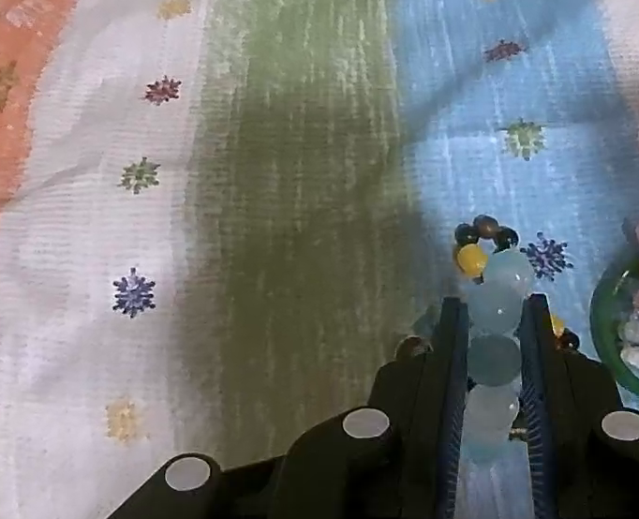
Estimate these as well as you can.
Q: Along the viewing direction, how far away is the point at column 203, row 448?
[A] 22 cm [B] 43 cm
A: A
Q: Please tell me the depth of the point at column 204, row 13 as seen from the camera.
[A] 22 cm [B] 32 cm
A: B
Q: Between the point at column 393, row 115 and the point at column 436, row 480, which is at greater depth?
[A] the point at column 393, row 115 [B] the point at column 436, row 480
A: A
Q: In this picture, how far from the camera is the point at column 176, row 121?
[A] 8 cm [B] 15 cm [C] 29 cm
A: C
